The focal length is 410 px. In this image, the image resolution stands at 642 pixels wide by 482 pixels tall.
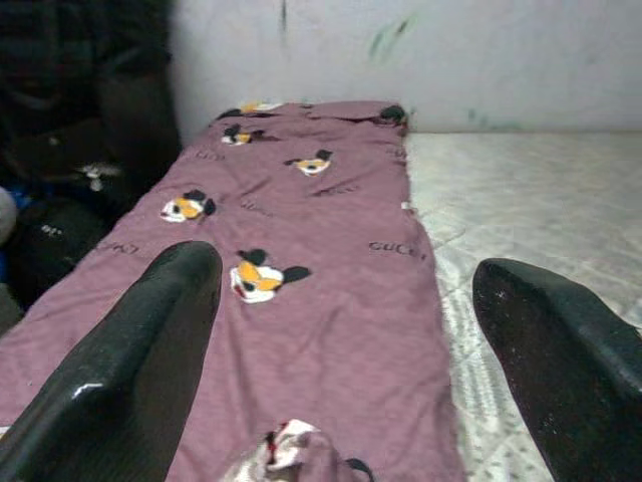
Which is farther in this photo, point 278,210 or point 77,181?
point 77,181

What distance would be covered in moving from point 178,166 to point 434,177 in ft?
2.107

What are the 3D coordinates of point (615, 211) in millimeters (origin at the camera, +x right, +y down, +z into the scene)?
(593, -60, 825)

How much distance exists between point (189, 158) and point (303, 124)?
33.7 centimetres

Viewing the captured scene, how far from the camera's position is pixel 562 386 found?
0.228ft

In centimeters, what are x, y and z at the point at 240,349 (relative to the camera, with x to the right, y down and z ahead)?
(-10.5, 13.8, 51.9)

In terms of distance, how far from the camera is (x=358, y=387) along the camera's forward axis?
0.461 metres

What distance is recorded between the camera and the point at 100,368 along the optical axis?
0.057 m

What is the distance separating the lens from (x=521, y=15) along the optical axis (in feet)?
3.671

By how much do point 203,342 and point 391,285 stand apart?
53.8 centimetres

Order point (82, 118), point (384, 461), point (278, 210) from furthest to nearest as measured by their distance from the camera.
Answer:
1. point (82, 118)
2. point (278, 210)
3. point (384, 461)

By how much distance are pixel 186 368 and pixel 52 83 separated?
112.0 centimetres

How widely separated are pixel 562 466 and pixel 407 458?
36.2cm

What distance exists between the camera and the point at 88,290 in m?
0.645

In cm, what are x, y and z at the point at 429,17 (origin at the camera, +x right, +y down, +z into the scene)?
(30.0, -62.7, 114.3)

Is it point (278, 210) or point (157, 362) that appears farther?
point (278, 210)

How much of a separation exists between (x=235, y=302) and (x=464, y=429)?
342mm

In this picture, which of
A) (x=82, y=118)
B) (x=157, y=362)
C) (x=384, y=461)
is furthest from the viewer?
(x=82, y=118)

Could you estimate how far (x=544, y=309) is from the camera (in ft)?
0.245

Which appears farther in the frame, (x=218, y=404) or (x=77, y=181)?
(x=77, y=181)

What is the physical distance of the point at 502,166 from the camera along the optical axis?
103.8 centimetres

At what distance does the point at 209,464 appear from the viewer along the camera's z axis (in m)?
0.398

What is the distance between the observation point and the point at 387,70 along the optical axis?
1.221m
